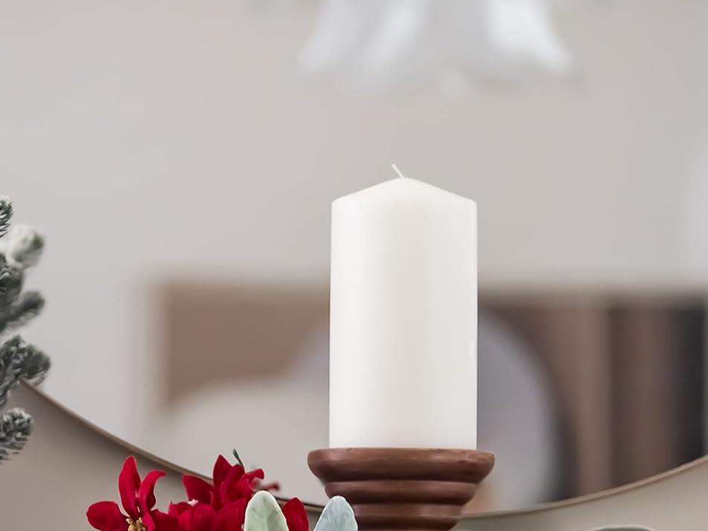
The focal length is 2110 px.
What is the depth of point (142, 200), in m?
1.404
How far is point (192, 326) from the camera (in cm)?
138.5
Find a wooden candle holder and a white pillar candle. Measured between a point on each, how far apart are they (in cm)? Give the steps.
Wooden candle holder: at (404, 507), depth ≈ 110.7 cm
White pillar candle: at (402, 318), depth ≈ 113.5 cm
Difference in the image plane ≈ 9.9 cm
Depth difference = 113.5 - 110.7 = 2.8 cm
Total distance = sqrt(difference in the image plane^2 + depth difference^2) = sqrt(9.9^2 + 2.8^2) = 10.3 cm
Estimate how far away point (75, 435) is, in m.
1.401
